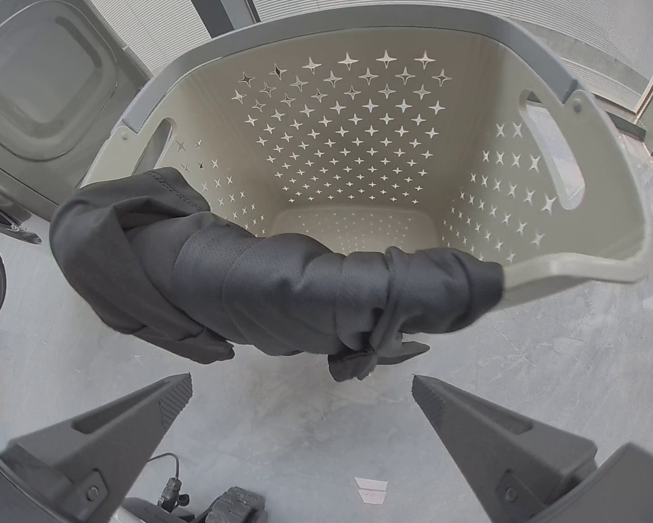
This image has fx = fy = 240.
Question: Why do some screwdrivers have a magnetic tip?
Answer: The magnet holds a steel screw on the tip so it is easier to start without dropping it.

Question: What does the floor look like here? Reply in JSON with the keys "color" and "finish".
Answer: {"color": "grey", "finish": "smooth, with a mottled look"}

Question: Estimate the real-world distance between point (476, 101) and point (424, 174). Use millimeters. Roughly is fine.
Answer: roughly 150 mm

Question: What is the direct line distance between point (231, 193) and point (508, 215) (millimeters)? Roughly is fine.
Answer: Roughly 362 mm in a straight line.

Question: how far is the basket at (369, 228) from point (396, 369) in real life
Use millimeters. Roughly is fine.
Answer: That's roughly 260 mm.

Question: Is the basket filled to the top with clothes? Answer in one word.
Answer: No

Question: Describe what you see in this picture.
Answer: A pale plastic laundry basket with star-shaped holes stands on a grey floor, with a dark piece of fabric draped over its near rim. The two dark jaws of a gripper reach in from the bottom of the view. Part of a grey object with a rounded, recessed panel shows at the upper left.

